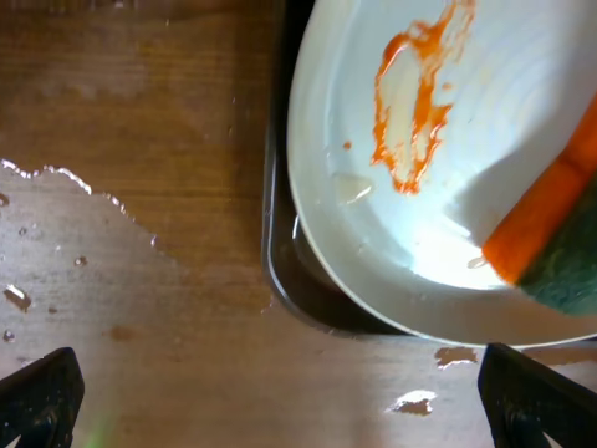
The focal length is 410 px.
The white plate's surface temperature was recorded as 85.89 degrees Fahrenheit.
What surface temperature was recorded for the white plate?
The white plate's surface temperature was recorded as 85.89 degrees Fahrenheit.
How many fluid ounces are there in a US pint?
There are 16 US fluid ounces in a US pint.
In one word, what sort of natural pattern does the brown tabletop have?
Woodgrain
Give the depth of the plate located at (469, 112) relative to the camera. I need it in centimetres. No need to be exact. Leave out the unit.
14
Give the depth of point (4, 25) relative to the camera. I need it in centimetres. No need to be exact. Leave out the unit.
12
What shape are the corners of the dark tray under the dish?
Rounded
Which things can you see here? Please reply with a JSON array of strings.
["white plate", "black tray", "orange and dark green object", "wooden table", "water droplets", "black gripper fingers"]
